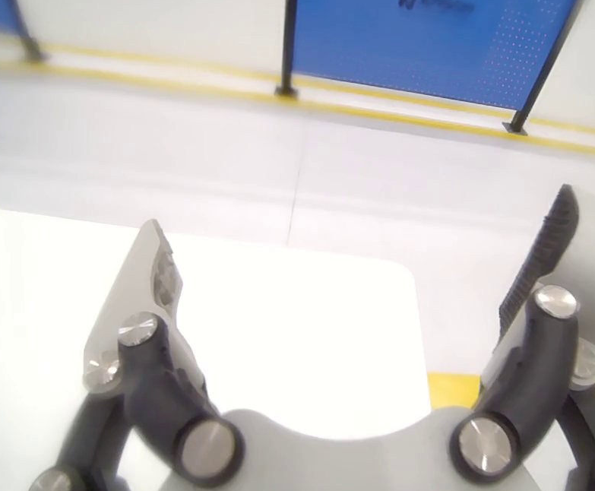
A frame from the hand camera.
Question: How far is point x=52, y=329 from me, looking through this camera? Measure in m.
Answer: 0.42

Question: How far is point x=289, y=193 from me, looking through this camera? Measure in m.
Answer: 1.50

Question: How far is point x=294, y=137 from me, looking through this camera? Measure in m.
Answer: 1.74

